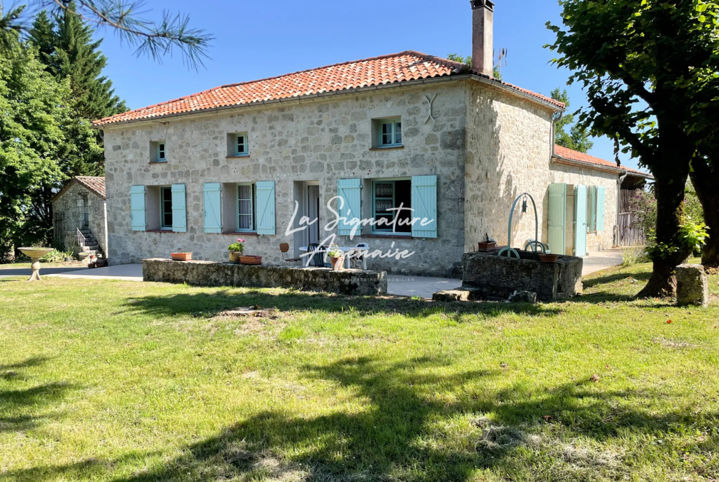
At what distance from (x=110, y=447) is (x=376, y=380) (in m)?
1.92

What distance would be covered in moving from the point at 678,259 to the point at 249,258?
718 cm

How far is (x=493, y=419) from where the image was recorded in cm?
314

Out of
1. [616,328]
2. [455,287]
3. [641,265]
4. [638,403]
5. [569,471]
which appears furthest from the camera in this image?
[641,265]

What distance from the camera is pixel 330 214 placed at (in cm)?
1169

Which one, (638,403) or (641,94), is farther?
(641,94)

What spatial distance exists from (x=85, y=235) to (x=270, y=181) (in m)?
10.6

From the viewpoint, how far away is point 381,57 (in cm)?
1294

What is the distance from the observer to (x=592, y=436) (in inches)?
113

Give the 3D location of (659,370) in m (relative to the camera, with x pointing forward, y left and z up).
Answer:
(3.89, -2.41, -1.04)

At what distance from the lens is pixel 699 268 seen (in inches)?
247

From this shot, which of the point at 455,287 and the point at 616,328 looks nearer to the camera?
the point at 616,328

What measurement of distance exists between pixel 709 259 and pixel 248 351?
9.13m

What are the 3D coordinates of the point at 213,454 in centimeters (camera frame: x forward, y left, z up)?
(284, 85, -125)

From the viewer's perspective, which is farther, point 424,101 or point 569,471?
point 424,101

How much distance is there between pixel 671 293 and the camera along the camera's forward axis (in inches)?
283

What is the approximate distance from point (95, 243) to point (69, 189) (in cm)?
245

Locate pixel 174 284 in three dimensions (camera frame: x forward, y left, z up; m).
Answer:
(9.94, 3.79, -0.89)

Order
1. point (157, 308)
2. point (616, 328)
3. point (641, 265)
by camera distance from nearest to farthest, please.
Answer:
point (616, 328) → point (157, 308) → point (641, 265)

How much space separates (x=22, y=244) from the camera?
20.4 meters

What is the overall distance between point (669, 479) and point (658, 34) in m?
6.17

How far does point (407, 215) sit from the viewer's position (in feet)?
36.1

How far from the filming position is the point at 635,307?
21.1 ft
